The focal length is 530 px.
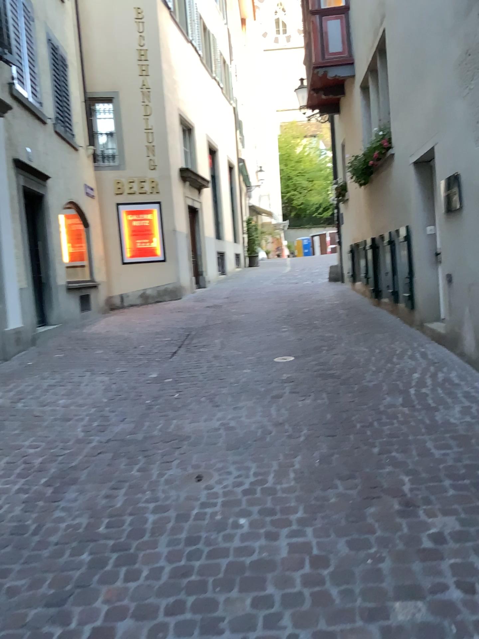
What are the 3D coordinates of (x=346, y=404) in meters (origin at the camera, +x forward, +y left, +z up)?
(3.91, -0.80, -0.68)

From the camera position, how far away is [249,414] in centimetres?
393

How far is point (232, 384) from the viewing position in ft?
15.6

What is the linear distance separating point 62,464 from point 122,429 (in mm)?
602

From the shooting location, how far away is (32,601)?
2.04 m

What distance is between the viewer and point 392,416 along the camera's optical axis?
356 centimetres

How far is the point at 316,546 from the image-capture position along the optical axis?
2.17 meters

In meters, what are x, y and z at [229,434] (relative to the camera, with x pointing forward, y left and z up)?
(3.56, 0.06, -0.82)

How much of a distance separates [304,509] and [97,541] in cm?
96

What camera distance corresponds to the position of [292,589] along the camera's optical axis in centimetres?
193

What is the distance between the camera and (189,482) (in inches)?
114

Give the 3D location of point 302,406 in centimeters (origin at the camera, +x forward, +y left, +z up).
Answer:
(397, -48, -71)

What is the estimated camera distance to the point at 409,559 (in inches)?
80.1

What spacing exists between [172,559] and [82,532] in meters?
0.55

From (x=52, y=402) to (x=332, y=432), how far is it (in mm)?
2426

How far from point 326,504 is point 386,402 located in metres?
1.53

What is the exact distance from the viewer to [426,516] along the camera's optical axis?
7.62 ft
